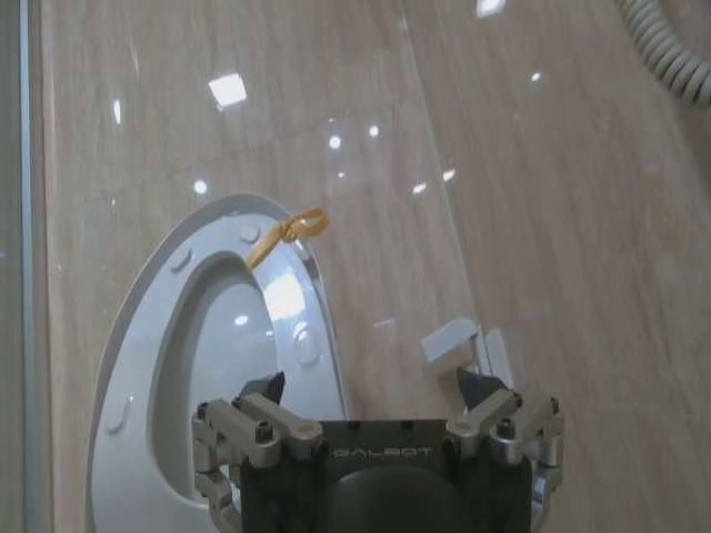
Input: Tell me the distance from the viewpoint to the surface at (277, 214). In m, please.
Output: 0.643 m.
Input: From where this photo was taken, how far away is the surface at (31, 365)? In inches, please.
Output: 33.9 in.
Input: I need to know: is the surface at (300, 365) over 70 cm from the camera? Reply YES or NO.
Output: NO.
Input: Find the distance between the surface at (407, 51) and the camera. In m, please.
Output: 0.953 m.
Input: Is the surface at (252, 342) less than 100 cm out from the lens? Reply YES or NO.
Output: YES.
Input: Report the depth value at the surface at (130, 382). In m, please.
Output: 0.559 m.
